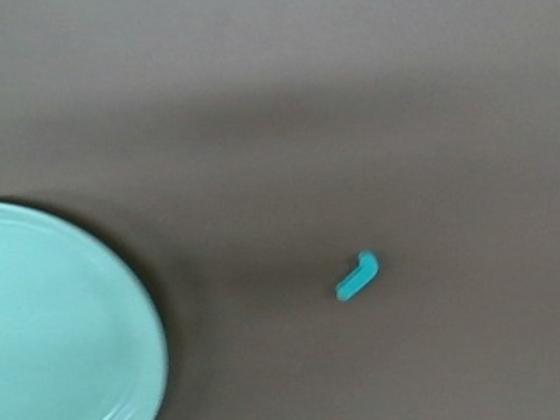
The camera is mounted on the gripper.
Q1. Estimate depth: the surface at (371, 344). [inches]
A1. It's 16.9 inches away.

Q2. The surface at (538, 236) is how far from the camera? [inches]
A2. Estimated at 16.3 inches.

Q3. depth from camera for the surface at (58, 243)
[inches]
A3. Depth: 15.4 inches.

